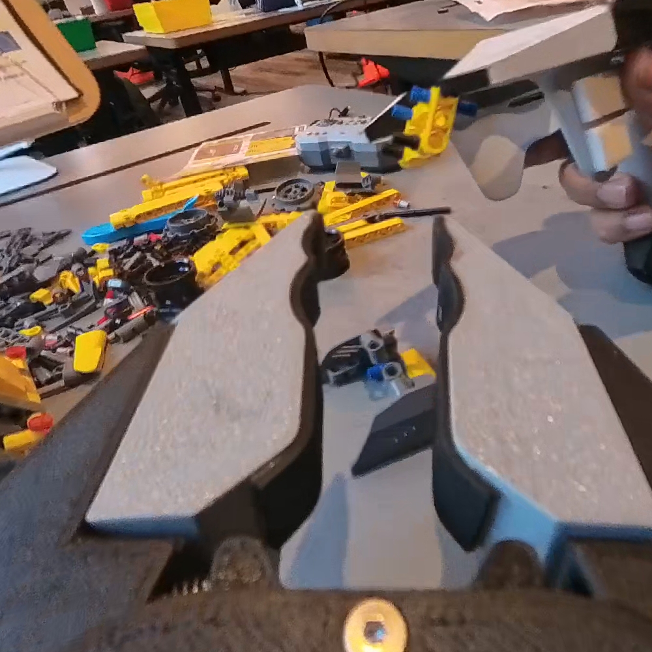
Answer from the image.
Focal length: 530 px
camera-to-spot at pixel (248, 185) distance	478 millimeters.
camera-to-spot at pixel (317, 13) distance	1786 millimeters.
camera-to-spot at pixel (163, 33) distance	1848 millimeters.
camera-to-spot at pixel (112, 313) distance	317 millimeters.
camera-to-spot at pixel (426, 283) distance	288 millimeters.
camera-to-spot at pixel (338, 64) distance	4641 millimeters.
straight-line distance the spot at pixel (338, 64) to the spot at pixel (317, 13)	3147 millimeters.
